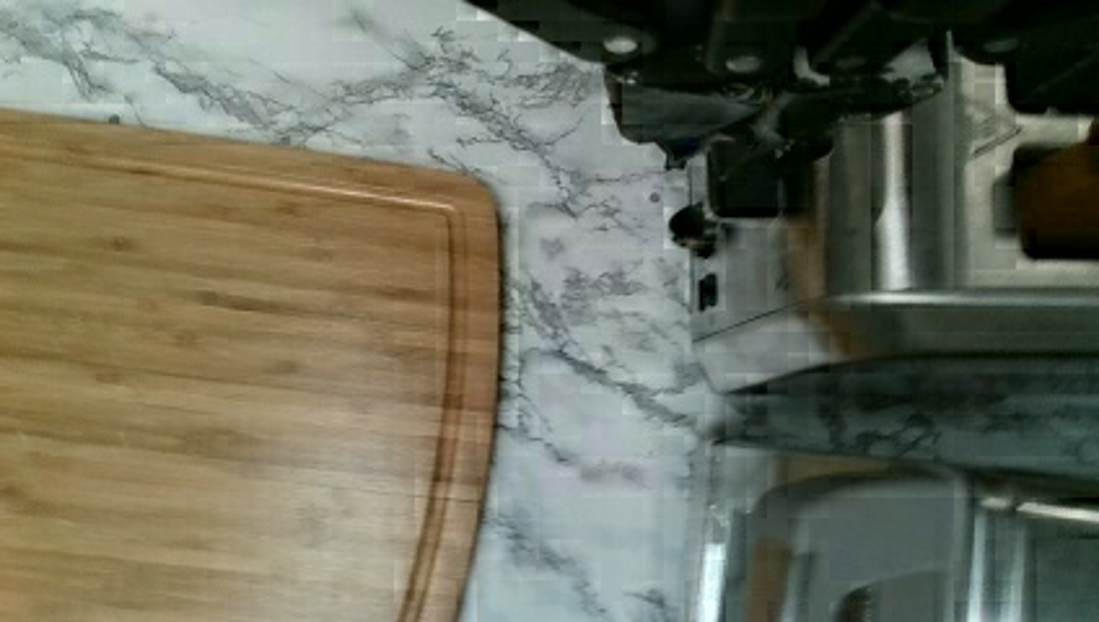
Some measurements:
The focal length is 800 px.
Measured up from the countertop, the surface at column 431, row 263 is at two centimetres.
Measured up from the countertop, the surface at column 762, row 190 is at fifteen centimetres.
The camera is forty-three centimetres above the countertop.
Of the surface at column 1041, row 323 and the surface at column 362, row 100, the surface at column 1041, row 323 is higher.
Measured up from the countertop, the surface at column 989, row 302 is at eighteen centimetres.
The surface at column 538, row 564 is zero centimetres above the countertop.
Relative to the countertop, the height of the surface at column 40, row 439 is two centimetres.
